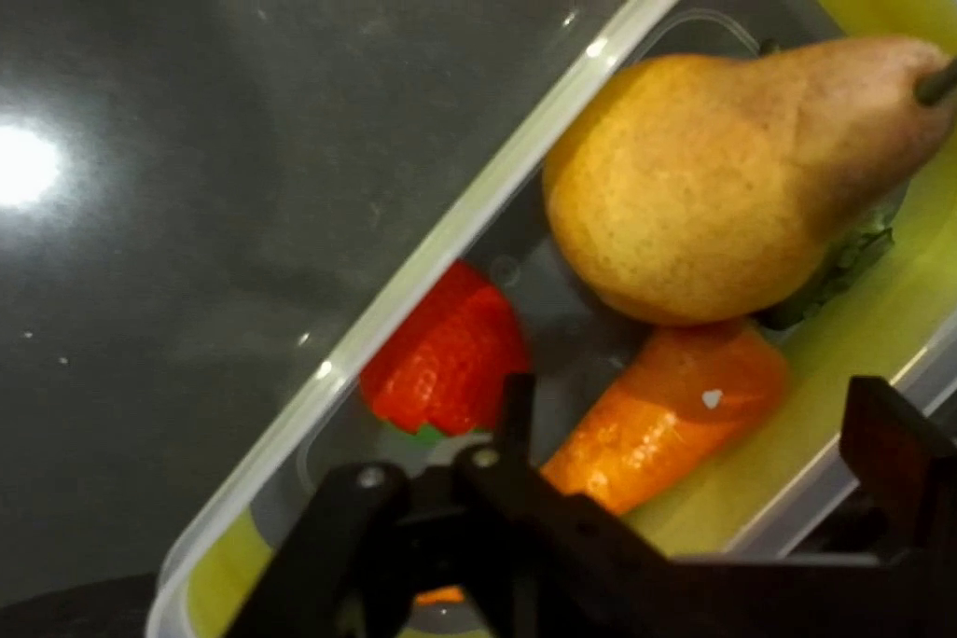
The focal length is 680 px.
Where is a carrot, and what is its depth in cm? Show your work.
Position in the image: (666, 419)
Edge pixels: (621, 375), (710, 456)
Span in the image = sqrt((710 - 621)^2 + (456 - 375)^2) = 120 px
Actual span: about 3.3 cm
Depth = focal length * actual span / span in the image = 680 * 3.3 / 120 = 18.7 cm
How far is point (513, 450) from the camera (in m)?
0.12
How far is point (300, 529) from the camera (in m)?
0.10
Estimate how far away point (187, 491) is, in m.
0.21
